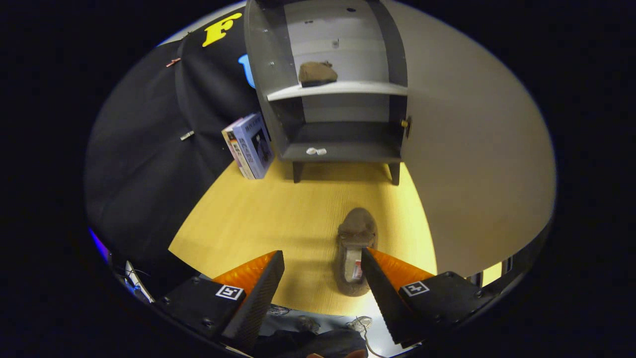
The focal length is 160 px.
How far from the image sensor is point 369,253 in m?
0.13

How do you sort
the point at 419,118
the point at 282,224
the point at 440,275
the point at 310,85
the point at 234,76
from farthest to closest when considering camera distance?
the point at 234,76 > the point at 282,224 > the point at 310,85 > the point at 419,118 > the point at 440,275

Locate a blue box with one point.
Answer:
(250, 145)

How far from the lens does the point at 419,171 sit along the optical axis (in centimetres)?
28.4

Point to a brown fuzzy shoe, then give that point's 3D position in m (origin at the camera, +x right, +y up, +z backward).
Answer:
(317,73), at (-0.010, 0.291, -0.287)

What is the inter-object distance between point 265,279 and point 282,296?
0.919 feet

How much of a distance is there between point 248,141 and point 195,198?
2.235 feet

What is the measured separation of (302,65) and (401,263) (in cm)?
43.0

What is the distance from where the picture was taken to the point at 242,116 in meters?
0.70

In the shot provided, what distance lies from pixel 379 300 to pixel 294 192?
1.474ft

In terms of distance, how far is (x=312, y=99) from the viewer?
1.786 feet

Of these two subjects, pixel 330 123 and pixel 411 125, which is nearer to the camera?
pixel 411 125

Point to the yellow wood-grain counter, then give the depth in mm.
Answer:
(258, 219), 439 mm

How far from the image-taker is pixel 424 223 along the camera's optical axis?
1.173ft

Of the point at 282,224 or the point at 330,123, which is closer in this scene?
the point at 282,224

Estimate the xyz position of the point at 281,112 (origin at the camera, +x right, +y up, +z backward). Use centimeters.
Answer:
(-11.1, 23.0, -39.8)

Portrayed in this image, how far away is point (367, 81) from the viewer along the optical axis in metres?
0.42

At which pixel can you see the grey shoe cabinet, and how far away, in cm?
(342, 99), 52.3 cm

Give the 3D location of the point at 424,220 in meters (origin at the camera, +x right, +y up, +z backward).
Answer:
(0.276, -0.106, -0.367)

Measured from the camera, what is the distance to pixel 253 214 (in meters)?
0.45

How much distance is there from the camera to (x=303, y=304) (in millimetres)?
250
